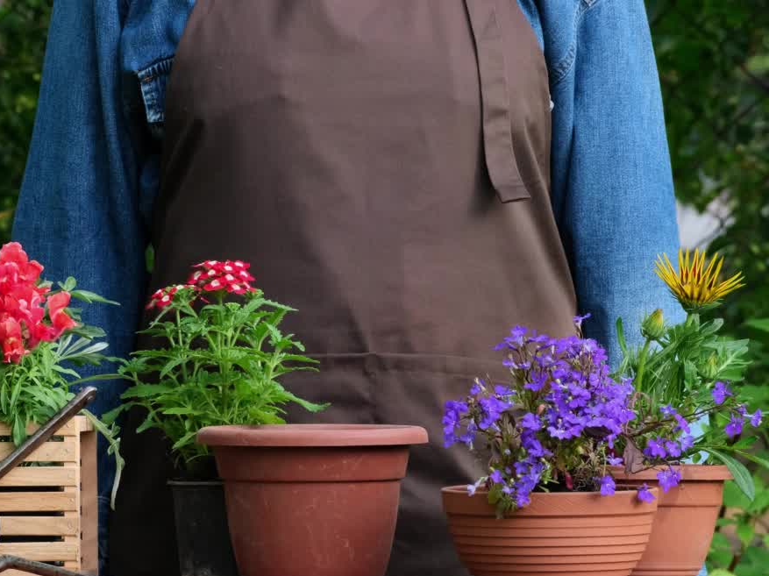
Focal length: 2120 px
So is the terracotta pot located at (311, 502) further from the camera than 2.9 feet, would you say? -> yes
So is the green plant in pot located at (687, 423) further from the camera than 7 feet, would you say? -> no
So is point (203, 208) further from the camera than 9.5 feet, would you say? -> no
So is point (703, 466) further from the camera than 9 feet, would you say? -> no
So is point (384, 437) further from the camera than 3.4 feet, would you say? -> yes
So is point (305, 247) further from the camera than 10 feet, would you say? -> no
